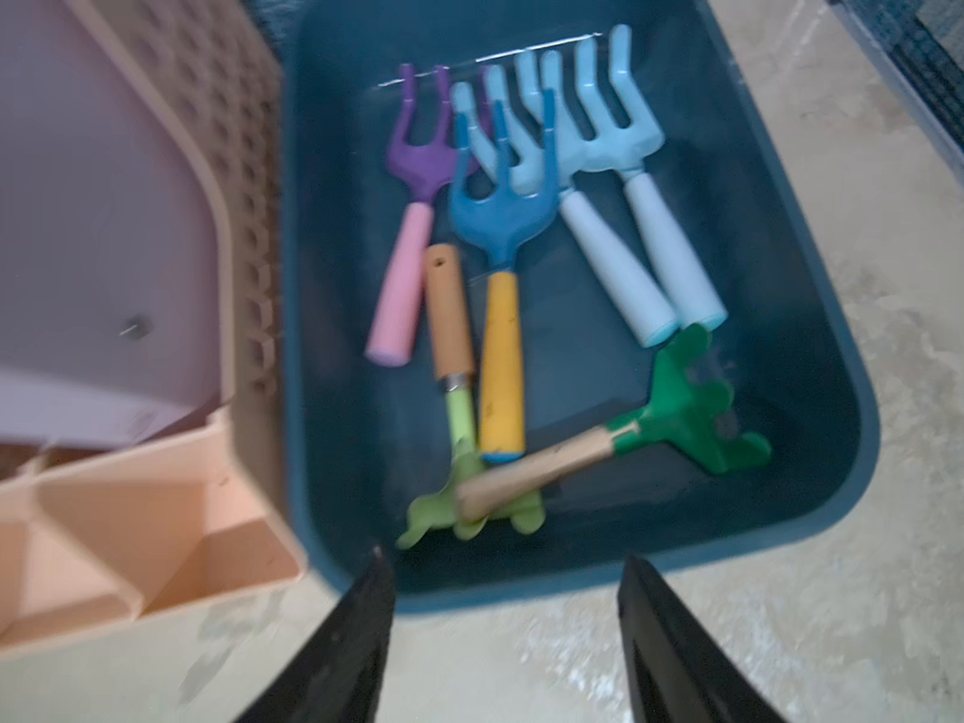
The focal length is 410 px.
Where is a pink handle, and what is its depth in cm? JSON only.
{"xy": [400, 294], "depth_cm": 25.1}
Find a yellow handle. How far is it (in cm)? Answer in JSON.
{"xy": [500, 378], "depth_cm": 22.7}
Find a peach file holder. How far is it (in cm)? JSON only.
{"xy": [75, 548], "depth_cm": 17.3}
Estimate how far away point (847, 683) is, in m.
0.200
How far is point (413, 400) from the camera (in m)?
0.254
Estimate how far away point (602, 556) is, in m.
0.168
